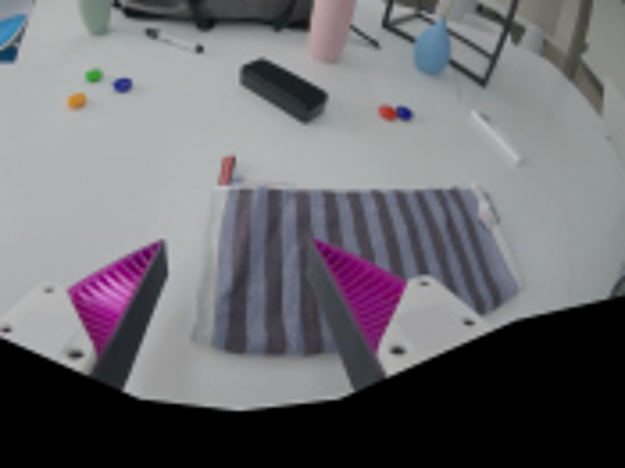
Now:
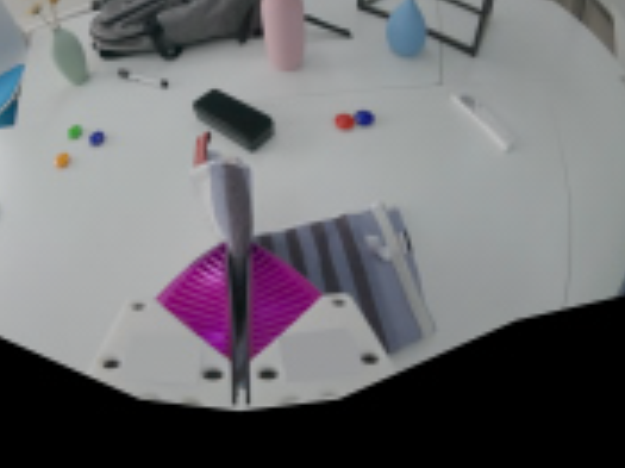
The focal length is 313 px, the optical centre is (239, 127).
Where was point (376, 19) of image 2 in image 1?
[400, 40]
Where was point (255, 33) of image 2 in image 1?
[291, 25]
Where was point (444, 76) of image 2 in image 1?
[461, 97]
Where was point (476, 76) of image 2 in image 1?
[488, 103]
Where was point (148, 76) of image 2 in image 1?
[181, 39]
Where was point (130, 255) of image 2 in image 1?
[166, 211]
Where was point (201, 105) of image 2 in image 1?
[251, 69]
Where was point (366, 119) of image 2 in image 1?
[405, 114]
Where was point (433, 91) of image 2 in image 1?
[455, 105]
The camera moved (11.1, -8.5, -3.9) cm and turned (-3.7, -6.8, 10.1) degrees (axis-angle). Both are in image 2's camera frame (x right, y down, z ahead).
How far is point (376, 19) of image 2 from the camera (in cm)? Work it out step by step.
Same point in image 1: (400, 40)
Lens distortion: too large to triangulate
Depth ~ 70.3 cm
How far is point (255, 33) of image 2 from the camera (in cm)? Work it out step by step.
Same point in image 1: (291, 25)
Lens distortion: small
With the camera's turn undone = (291, 25) rotated by (3.7, 6.8, -10.1) degrees = (310, -12)
Parallax in x = 310 - 255 = 55 px
Pixels from centre = 310 - 239 = 71 px
Depth = (focal length * move right - pixels from centre * move ahead) / parallax = (313 * 11.1 - 71 * (-3.9)) / 55 = (3474.3 - (-276.9)) / 55 = 3751.2 / 55 = 68.2 cm
